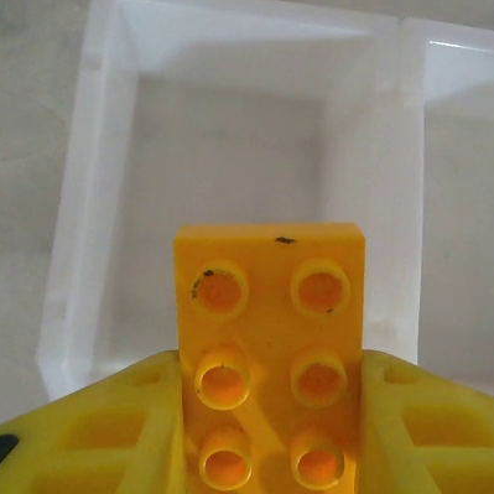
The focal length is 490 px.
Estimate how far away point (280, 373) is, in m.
0.08
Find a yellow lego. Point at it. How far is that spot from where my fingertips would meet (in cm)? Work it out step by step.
Where the fingertips would meet: at (271, 382), depth ≈ 9.3 cm
Yellow lego: at (270, 295), depth ≈ 8.0 cm
Forward = object depth - fingertip depth = 8.0 - 9.3 = -1.3 cm
Right of the fingertips ≈ 0.0 cm
Down from the fingertips ≈ -1.9 cm
Total distance = sqrt(forward^2 + right^2 + down^2) = sqrt((-1.3)^2 + 0.0^2 + (-1.9)^2) = 2.3 cm
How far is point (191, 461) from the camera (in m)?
0.07
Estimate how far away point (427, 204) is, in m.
0.27
